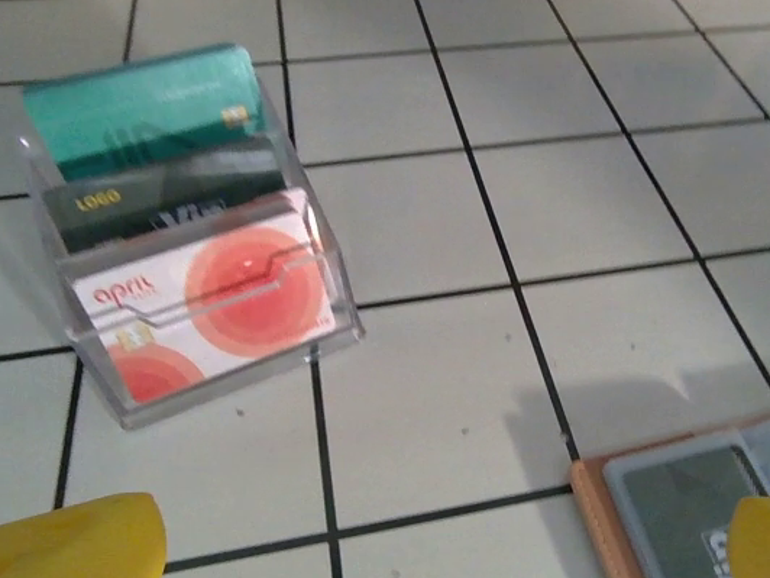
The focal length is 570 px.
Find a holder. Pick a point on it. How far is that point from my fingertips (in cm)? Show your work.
Where the fingertips would meet: pixel (445, 524), depth ≈ 9.4 cm
Holder: pixel (306, 262), depth ≈ 22.7 cm
Ahead = object depth − fingertip depth = 22.7 − 9.4 = 13.3 cm
Right of the fingertips ≈ -5.3 cm
Down from the fingertips ≈ -5.5 cm
Total distance = √(ahead² + right² + down²) = √(13.3² + (-5.3)² + (-5.5)²) = 15.3 cm
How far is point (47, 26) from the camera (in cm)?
38.1
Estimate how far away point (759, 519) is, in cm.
8.6
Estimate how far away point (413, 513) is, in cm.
21.8
